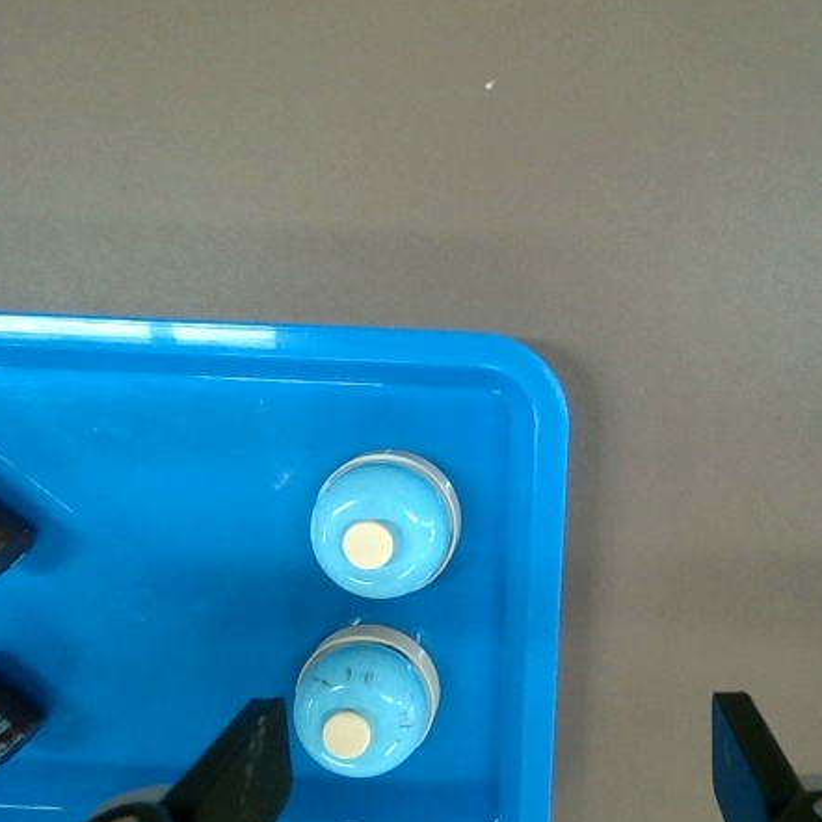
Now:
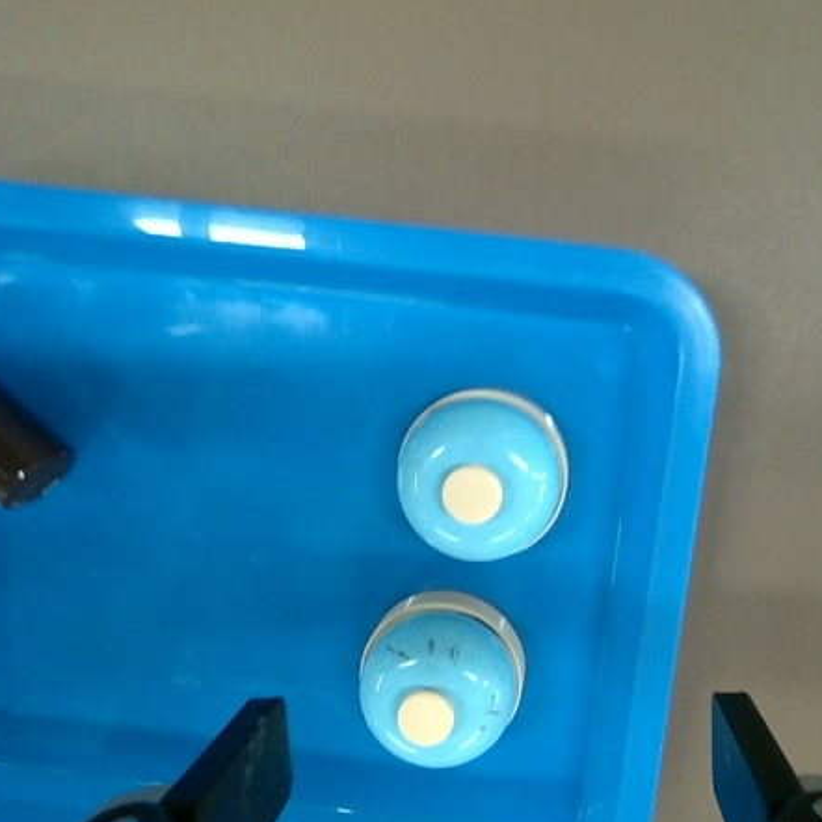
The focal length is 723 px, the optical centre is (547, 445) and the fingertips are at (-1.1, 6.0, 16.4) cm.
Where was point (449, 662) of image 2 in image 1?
[364, 686]
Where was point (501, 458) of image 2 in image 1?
[392, 511]
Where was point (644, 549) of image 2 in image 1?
[523, 576]
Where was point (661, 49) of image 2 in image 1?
[509, 160]
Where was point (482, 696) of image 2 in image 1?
[395, 713]
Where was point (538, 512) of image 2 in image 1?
[432, 552]
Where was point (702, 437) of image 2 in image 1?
[559, 479]
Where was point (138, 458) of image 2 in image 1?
[93, 531]
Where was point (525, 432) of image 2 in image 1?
[413, 488]
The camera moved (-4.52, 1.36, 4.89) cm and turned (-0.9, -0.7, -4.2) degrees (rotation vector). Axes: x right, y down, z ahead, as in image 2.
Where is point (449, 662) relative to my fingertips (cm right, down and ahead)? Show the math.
Match in image 1: (364, 686)
Lens distortion: small
Without the rotation = (364, 686) rotated by (0.9, 0.7, 4.2) degrees = (358, 659)
Disparity in x = 358 - 449 = -91 px
Pixels from centre = 358 - 547 = -189 px
Depth = (focal length × move right - pixels from centre × move ahead) / disparity = (723 × (-4.52) - (-189) × 4.89) / (-91) = (-3267.96 - (-924.21)) / (-91) = -2343.75 / (-91) = 25.8 cm
Right of the camera = (x - centre x) × depth / focal length = (449 - 547) × 25.8 / 723 = -3.5 cm
Down from the camera = (y - centre y) × depth / focal length = (662 - 445) × 25.8 / 723 = 7.7 cm
Offset = (right, down, depth) - fingertips = (-3.5, 7.7, 25.8) - (-1.1, 6.0, 16.4) = (-2.4, 1.7, 9.4) cm
Would closing now pinch that exact spot? no
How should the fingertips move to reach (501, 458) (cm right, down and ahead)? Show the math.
Match in image 1: (392, 511)
Lens distortion: small
Without the rotation = (392, 511) rotated by (0.9, 0.7, 4.2) degrees = (397, 488)
Disparity in x = 397 - 501 = -104 px
Pixels from centre = 397 - 547 = -150 px
Depth = (focal length × move right - pixels from centre × move ahead) / disparity = (723 × (-4.52) - (-150) × 4.89) / (-104) = (-3267.96 - (-733.5)) / (-104) = -2534.46 / (-104) = 24.4 cm
Right of the camera = (x - centre x) × depth / focal length = (501 - 547) × 24.4 / 723 = -1.6 cm
Down from the camera = (y - centre y) × depth / focal length = (458 - 445) × 24.4 / 723 = 0.4 cm
Offset = (right, down, depth) - fingertips = (-1.6, 0.4, 24.4) - (-1.1, 6.0, 16.4) = (-0.5, -5.6, 8.0) cm
Would closing now pinch that exact spot? no
